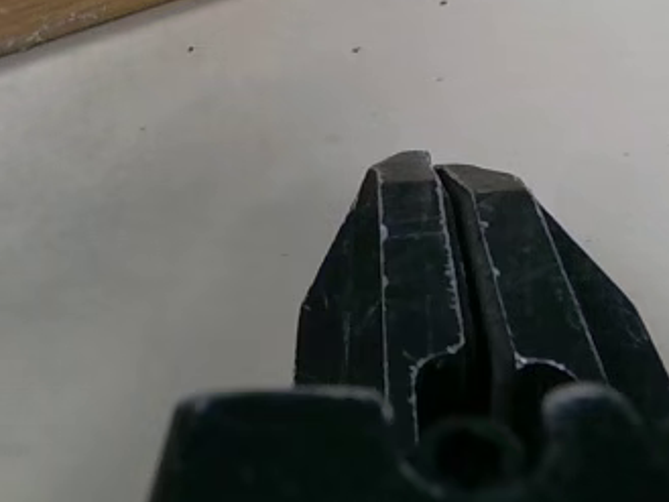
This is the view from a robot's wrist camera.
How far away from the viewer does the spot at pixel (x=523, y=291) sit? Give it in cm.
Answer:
7
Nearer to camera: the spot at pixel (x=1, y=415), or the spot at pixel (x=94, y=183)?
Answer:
spot at pixel (x=1, y=415)
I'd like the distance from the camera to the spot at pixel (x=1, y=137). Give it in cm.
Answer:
15
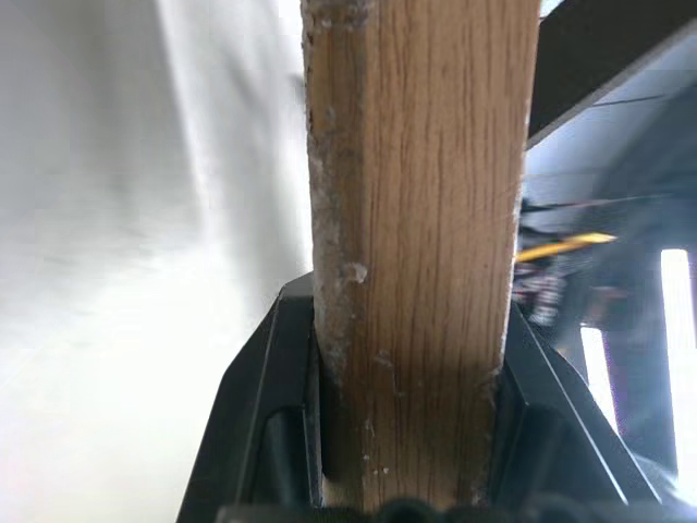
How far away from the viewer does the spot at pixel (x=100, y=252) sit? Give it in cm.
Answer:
14
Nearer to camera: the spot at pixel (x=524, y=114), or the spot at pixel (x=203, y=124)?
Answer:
spot at pixel (x=524, y=114)
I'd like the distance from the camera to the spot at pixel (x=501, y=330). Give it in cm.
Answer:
6
